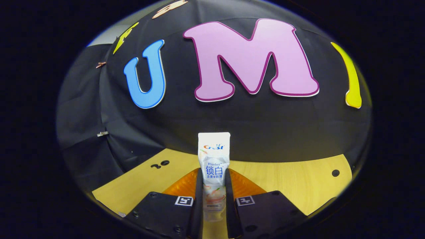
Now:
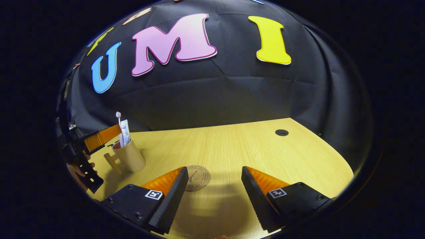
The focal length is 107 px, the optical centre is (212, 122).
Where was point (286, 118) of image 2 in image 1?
[340, 155]
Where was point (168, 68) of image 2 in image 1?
[255, 101]
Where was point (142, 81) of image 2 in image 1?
[213, 110]
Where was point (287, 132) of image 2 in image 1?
[338, 173]
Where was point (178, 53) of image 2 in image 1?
[274, 81]
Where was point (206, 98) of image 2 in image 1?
[292, 140]
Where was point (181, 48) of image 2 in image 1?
[278, 73]
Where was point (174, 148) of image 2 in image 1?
hidden
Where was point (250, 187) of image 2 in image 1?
on the gripper
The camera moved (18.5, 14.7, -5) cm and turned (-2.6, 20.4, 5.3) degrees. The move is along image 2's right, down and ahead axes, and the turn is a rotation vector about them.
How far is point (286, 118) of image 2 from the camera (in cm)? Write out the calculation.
In image 1: (340, 155)
Lens distortion: too large to triangulate
Depth ~ 46.0 cm
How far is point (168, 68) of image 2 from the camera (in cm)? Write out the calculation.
In image 1: (255, 101)
Lens distortion: too large to triangulate
Depth ~ 33.2 cm
